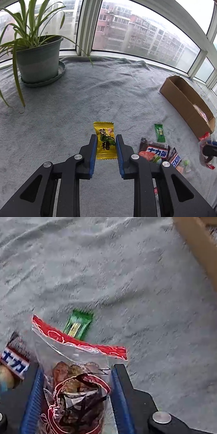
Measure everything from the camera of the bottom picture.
Please tell me the depth of point (28,316) as seen from the camera. Give it in centimeters. 26.9 centimeters
Please tell me the depth of point (11,372) as seen from the camera. Give it in centimeters. 22.0 centimeters
Please tell me the depth of point (46,371) as seen from the camera. Give it in centimeters. 10.9 centimeters
Please tell me the depth of point (118,365) as seen from the camera. Give it in centimeters. 11.4 centimeters
Please tell me the depth of point (186,281) as seen from the camera. Give it in centimeters. 24.3 centimeters
Please tell me the depth of point (122,324) as seen from the camera. Give it in centimeters. 23.7 centimeters
At what distance from the camera does point (206,277) appear? Give it in centimeters. 24.0 centimeters
